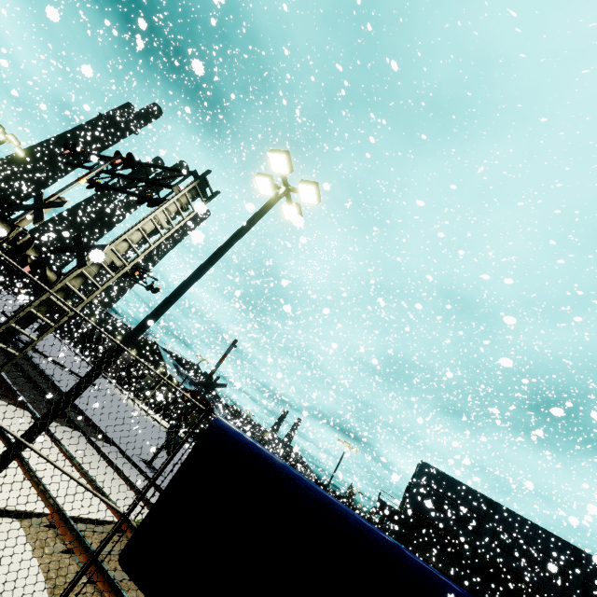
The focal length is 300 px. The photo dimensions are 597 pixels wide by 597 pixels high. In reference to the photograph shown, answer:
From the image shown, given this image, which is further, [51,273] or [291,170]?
[291,170]

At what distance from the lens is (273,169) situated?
30.9ft

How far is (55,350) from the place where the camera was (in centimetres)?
3056

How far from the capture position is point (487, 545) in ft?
109

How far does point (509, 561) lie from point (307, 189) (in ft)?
149

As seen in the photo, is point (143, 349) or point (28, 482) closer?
point (28, 482)

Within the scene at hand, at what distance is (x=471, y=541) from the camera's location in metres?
33.8

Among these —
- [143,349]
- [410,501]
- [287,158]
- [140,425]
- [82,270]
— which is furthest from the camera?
[143,349]

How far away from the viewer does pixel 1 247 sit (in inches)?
3120

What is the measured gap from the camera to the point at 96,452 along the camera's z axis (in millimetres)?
10852

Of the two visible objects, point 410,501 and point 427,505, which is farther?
point 410,501

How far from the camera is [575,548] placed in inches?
1256

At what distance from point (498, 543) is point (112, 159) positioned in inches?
1926

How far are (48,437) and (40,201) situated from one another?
6.95 metres

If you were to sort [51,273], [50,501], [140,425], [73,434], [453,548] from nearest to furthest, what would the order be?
1. [50,501]
2. [51,273]
3. [73,434]
4. [140,425]
5. [453,548]

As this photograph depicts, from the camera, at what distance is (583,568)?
1216 inches

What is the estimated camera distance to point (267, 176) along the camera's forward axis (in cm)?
989

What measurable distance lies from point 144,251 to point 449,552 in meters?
44.4

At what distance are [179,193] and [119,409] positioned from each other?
25075 mm

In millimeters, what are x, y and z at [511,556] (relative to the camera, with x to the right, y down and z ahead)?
(23207, 28082, 32500)

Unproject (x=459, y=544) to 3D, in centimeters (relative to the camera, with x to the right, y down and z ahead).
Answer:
(1826, 2789, 3388)

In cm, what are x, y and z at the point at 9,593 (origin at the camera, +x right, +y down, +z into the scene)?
(-383, 392, 396)

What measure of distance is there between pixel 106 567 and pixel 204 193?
9.93 metres
